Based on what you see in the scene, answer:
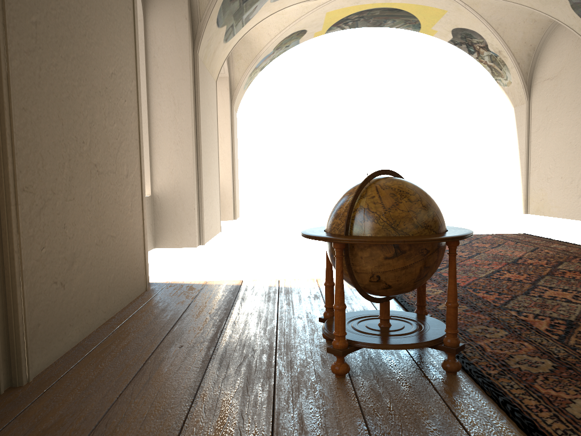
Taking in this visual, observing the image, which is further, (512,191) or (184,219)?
(512,191)

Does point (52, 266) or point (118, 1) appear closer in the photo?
point (52, 266)

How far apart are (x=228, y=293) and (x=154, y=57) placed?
644 centimetres

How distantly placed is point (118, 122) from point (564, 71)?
16.0m

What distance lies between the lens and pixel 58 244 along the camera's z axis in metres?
4.03

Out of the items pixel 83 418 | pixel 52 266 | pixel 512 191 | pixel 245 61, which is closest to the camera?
pixel 83 418

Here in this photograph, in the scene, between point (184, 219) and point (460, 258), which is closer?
point (460, 258)

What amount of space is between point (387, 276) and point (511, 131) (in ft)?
62.9

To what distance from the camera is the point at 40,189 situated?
376 centimetres

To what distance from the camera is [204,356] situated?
397 centimetres

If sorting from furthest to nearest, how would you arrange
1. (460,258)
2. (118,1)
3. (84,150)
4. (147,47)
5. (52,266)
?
1. (147,47)
2. (460,258)
3. (118,1)
4. (84,150)
5. (52,266)

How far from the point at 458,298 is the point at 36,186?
4353mm

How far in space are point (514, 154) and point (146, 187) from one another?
1534 centimetres

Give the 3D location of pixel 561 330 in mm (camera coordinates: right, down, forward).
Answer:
(2374, 897, 4399)

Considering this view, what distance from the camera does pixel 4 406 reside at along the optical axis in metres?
3.13

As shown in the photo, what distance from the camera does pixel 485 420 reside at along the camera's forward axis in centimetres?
284

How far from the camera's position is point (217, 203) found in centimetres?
1369

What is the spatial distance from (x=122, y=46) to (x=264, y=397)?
4447 millimetres

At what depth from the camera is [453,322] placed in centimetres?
348

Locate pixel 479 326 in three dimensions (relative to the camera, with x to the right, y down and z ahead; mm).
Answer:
(1722, 892, 4579)

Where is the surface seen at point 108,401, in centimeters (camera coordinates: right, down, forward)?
(-115, 109, 317)

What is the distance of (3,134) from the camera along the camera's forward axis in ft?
10.8

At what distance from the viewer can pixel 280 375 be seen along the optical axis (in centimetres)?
356
